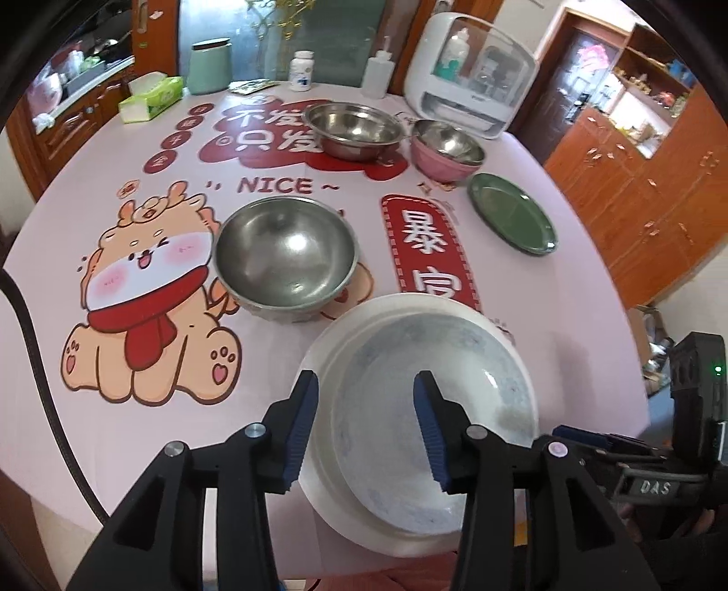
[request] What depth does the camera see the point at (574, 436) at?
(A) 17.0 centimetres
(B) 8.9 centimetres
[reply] A
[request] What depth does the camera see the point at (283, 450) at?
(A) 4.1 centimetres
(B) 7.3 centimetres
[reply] B
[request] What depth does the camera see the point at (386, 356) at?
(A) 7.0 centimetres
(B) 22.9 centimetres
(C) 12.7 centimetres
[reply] B
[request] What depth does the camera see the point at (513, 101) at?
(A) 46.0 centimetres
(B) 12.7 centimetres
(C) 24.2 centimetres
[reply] A
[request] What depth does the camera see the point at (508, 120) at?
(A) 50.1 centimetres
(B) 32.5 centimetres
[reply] A
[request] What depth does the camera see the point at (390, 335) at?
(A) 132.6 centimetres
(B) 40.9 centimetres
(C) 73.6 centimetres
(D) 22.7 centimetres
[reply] D
